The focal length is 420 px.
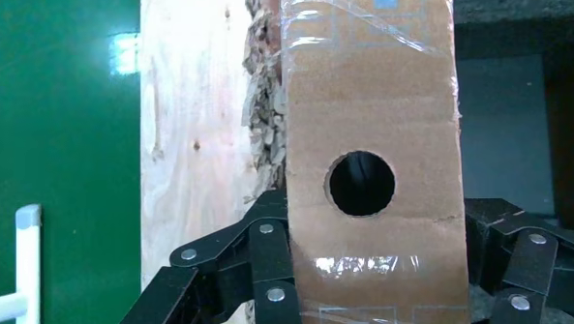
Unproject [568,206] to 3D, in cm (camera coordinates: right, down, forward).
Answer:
(31.7, 5.0, 43.9)

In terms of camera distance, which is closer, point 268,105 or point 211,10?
point 268,105

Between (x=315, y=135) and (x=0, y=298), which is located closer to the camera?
(x=315, y=135)

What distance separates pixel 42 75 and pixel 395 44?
44.96 inches

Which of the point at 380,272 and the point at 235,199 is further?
the point at 235,199

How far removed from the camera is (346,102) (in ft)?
0.393

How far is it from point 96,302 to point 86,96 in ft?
1.594

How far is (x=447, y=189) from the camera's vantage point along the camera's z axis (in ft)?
0.377

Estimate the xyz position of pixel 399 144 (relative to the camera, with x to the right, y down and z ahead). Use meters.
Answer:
(0.032, -0.005, 0.117)

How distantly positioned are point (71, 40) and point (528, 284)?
3.752 feet

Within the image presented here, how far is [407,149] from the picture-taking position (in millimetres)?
117

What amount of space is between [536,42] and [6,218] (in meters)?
1.203

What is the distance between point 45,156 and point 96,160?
0.140 m

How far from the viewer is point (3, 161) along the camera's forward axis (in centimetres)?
110.8

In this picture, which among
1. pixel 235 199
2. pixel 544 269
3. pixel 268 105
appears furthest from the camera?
pixel 235 199

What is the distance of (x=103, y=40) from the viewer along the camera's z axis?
3.335 ft

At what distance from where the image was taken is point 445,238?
11.5 centimetres

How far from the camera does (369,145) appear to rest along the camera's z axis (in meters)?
0.118

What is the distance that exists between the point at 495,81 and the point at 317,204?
37.6 cm

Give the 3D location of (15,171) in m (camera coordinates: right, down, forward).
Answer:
(-0.658, 0.025, 1.099)

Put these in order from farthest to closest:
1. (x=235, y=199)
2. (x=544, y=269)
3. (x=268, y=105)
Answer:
(x=235, y=199) > (x=268, y=105) > (x=544, y=269)

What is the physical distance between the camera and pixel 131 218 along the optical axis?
3.304ft

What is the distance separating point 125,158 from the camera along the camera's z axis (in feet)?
3.301
